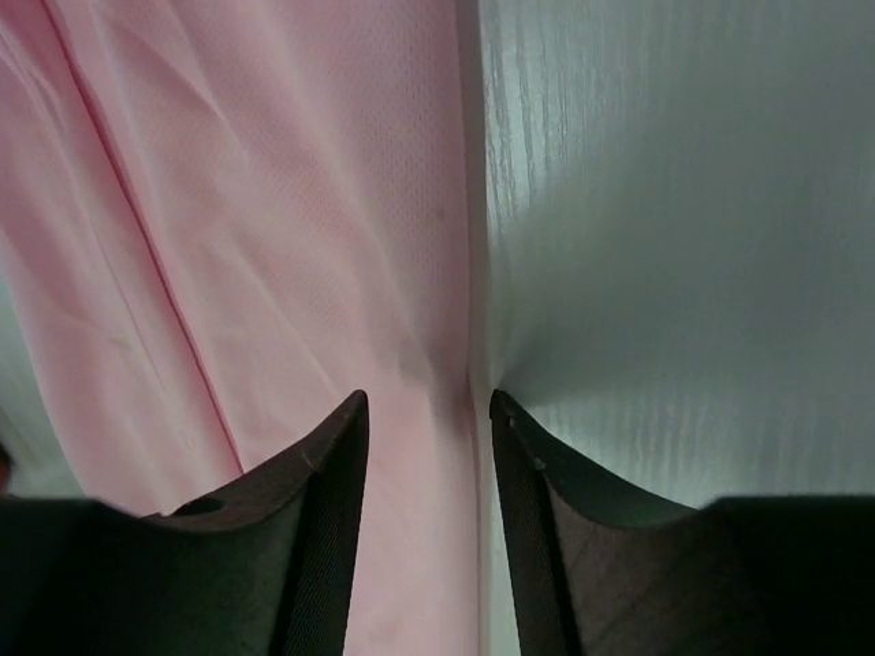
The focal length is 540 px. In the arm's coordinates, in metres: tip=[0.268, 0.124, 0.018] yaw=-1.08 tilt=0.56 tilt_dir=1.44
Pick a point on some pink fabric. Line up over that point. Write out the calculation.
Pink fabric: at (235, 226)
Going straight down, the gripper lands at: (440, 389)
Error right in the picture ≈ -0.065 m
Error up in the picture ≈ 0.039 m
Picture right, in the arm's axes = (cos(yaw), sin(yaw)) = (cos(-1.08), sin(-1.08)) = (0.471, -0.882)
Picture up, in the arm's axes = (-sin(yaw), cos(yaw)) = (0.882, 0.471)
Move = error right * picture right + error up * picture up = -0.065 * (0.471, -0.882) + 0.039 * (0.882, 0.471) = (0.004, 0.076) m
New position = tip + move = (0.268, 0.124) + (0.004, 0.076) = (0.272, 0.200) m
Distance to move = sqrt(0.004^2 + 0.076^2) = 0.076 m
Lined up before moving (within 0.02 m)? 0.076 >= 0.02, so no
